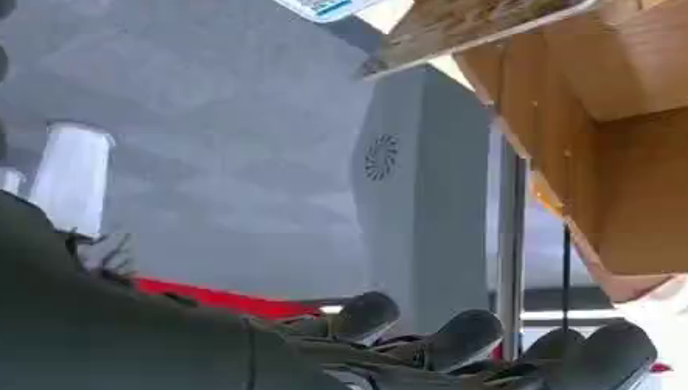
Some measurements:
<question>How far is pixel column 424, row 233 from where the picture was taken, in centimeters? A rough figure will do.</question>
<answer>116 centimeters</answer>
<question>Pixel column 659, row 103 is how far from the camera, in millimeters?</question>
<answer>227 millimeters</answer>
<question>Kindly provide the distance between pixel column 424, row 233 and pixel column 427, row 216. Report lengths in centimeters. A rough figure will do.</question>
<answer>3 centimeters</answer>
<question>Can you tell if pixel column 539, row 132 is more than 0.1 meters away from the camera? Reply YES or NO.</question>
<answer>YES</answer>
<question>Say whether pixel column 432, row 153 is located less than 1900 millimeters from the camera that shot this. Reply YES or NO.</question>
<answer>YES</answer>
